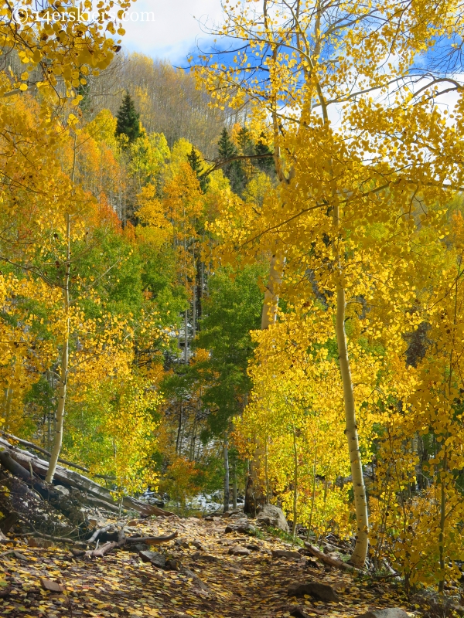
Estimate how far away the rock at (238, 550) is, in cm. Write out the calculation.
Endpoints: (228, 551), (250, 551)
Physical span: about 31.4 cm
Span in pixels = 250 - 228 = 22 px
Focal length: about 510 px
Distance = focal length * physical span / span in pixels = 510 * 31.4 / 22 = 727.9 cm
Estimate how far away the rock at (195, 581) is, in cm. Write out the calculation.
Endpoints: (181, 567), (208, 591)
Physical span: about 35.3 cm
Span in pixels = sqrt((208 - 181)^2 + (591 - 567)^2) = 36 px
Distance = focal length * physical span / span in pixels = 510 * 35.3 / 36 = 500.1 cm
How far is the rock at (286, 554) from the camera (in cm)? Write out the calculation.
Endpoints: (271, 552), (301, 555)
Physical span: about 39.4 cm
Span in pixels = sqrt((301 - 271)^2 + (555 - 552)^2) = 30 px
Distance = focal length * physical span / span in pixels = 510 * 39.4 / 30 = 669.8 cm
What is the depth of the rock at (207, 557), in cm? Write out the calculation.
Endpoints: (191, 556), (219, 559)
Physical span: about 34.8 cm
Span in pixels = sqrt((219 - 191)^2 + (559 - 556)^2) = 28 px
Distance = focal length * physical span / span in pixels = 510 * 34.8 / 28 = 633.9 cm
